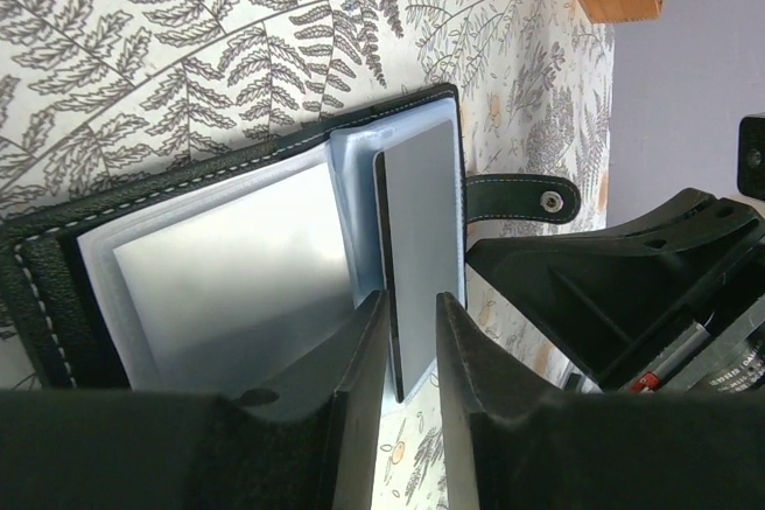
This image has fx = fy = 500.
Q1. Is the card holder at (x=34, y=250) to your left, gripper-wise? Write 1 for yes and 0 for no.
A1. 1

